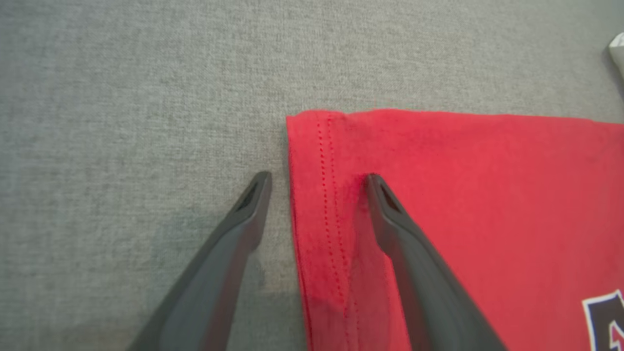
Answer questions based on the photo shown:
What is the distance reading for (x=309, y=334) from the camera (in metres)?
0.085

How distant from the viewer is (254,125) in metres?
0.097

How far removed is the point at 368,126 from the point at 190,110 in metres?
0.075

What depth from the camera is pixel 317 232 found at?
0.094 meters

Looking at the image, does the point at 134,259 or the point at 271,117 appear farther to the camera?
the point at 271,117

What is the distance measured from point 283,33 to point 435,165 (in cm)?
9.5

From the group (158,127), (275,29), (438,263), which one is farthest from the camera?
(275,29)

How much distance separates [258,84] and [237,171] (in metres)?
0.039

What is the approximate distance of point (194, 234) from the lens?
8.3 centimetres

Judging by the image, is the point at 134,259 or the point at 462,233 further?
the point at 462,233

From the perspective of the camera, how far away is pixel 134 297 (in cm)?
7.6

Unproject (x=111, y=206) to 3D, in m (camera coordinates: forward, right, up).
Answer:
(0.079, -0.068, -0.014)

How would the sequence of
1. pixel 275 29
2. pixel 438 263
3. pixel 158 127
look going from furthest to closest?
pixel 275 29, pixel 158 127, pixel 438 263

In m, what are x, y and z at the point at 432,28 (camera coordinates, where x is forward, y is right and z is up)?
(0.136, 0.071, 0.081)

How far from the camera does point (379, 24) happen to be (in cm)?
12.6

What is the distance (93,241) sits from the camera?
0.249 ft

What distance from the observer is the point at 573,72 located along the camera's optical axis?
16.4cm

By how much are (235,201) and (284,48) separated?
0.072 meters

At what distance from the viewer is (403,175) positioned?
108 mm

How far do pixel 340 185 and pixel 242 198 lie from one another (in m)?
0.040

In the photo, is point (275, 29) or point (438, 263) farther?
point (275, 29)

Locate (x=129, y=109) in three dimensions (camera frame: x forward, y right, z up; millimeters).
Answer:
(87, -68, 21)

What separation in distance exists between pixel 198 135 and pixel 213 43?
0.139 ft
